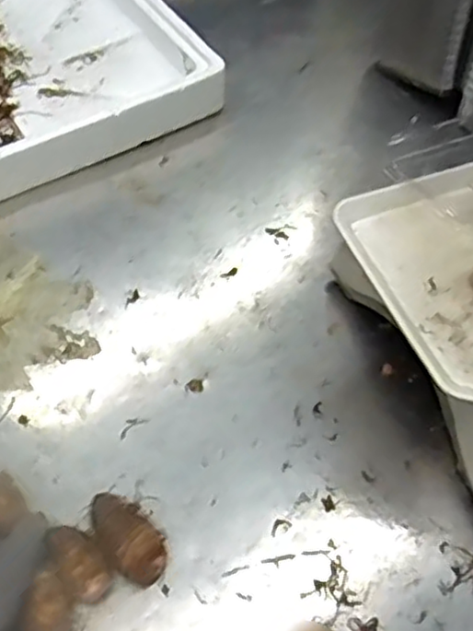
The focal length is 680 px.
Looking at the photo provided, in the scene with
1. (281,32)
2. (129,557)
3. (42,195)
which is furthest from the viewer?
(281,32)

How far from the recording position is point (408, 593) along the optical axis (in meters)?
0.54

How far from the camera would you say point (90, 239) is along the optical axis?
2.353 feet

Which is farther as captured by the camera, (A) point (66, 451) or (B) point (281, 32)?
(B) point (281, 32)

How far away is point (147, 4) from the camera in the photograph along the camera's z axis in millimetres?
873

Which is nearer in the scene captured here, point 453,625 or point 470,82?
point 453,625

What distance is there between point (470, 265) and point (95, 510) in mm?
351

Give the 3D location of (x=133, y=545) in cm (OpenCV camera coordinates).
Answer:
(-7.9, 17.6, 50.8)

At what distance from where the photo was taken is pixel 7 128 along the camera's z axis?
77.6 cm

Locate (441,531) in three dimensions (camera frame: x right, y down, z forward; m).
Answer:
(0.165, 0.176, 0.568)

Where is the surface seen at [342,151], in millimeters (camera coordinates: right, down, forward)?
(122, -190, 808)

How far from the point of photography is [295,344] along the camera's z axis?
660mm

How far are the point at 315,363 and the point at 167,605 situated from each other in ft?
0.85

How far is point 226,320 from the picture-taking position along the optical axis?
0.67m

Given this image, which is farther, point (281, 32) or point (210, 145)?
point (281, 32)

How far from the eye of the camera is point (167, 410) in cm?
60.5

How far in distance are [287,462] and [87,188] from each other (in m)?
0.40

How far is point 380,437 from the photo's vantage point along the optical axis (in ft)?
2.01

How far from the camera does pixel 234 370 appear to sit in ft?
2.09

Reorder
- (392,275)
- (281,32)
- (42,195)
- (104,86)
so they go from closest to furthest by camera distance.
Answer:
(392,275), (42,195), (104,86), (281,32)

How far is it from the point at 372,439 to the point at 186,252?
27.3 centimetres

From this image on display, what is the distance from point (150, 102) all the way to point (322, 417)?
41.0 cm

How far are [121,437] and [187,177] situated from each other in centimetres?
35.7
